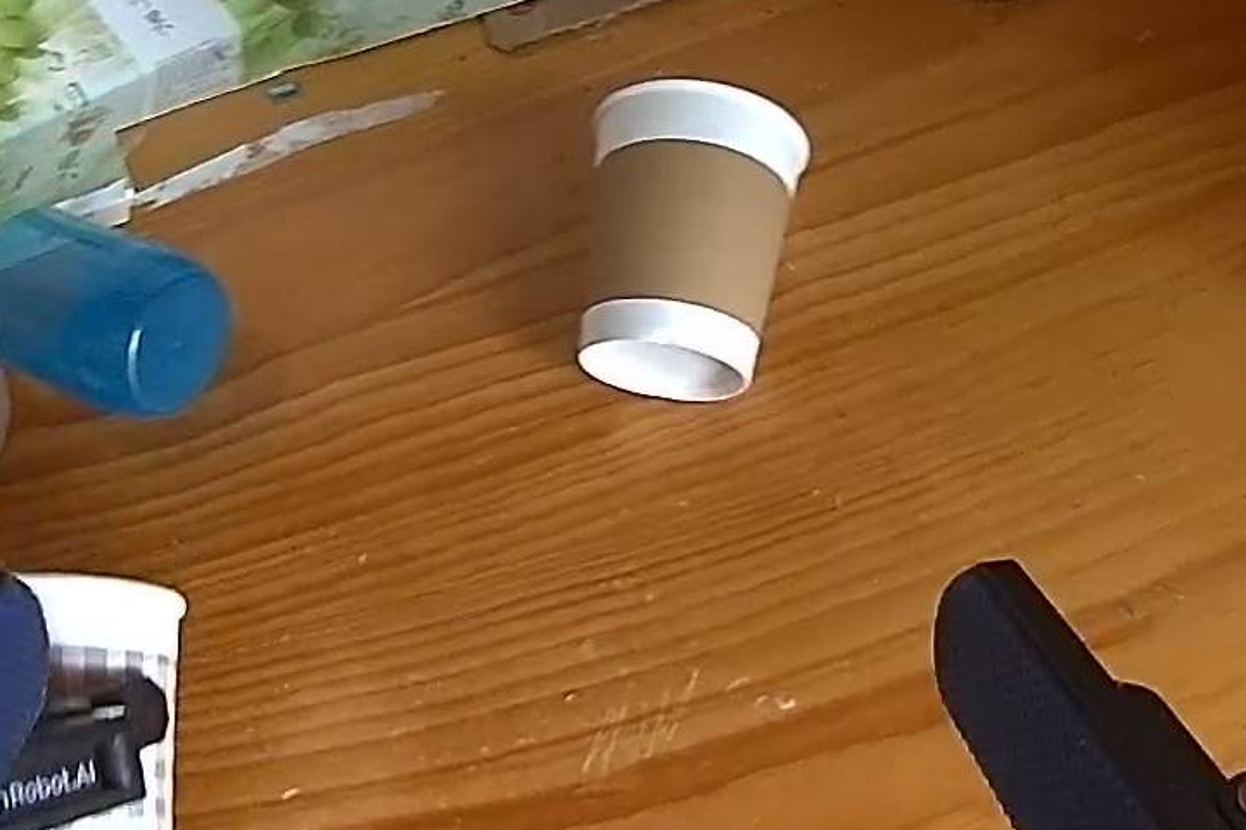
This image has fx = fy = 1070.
<question>width of the brown-sleeved cup at (695, 163) less than 3 cm?</question>
<answer>No</answer>
<question>Moving the brown-sleeved cup at (695, 163) toward the white cup at (109, 632): is that a move to the left or to the right in this view?</question>
<answer>left</answer>
<question>To land on the white cup at (109, 632), should the brown-sleeved cup at (695, 163) move up or down on screen?</question>
<answer>down</answer>
